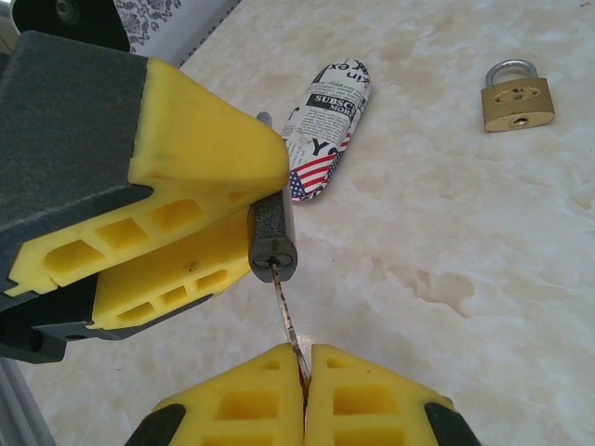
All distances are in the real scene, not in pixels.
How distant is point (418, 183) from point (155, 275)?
0.25 meters

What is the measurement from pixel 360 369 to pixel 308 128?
0.941 feet

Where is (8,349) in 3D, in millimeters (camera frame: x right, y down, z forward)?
(-79, 34, 99)

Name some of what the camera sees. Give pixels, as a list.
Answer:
- thin pale-metal key (287,320)

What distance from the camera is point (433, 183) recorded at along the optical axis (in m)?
0.30

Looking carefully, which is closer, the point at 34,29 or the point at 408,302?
the point at 34,29

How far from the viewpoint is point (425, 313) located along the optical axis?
0.25m

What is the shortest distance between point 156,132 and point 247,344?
245 millimetres

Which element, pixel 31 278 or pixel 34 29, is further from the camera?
pixel 34 29

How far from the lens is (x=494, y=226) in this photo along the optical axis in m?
0.26

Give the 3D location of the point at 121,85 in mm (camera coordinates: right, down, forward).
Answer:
(-38, -31, 79)

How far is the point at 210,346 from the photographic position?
0.30 meters

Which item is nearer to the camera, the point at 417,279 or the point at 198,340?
the point at 417,279

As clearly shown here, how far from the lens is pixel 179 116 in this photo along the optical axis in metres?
0.08

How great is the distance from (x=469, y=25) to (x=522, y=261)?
26.7 cm

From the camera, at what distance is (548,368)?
20.8cm

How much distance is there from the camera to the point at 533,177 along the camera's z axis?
0.879 feet

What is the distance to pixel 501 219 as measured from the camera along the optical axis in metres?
0.26
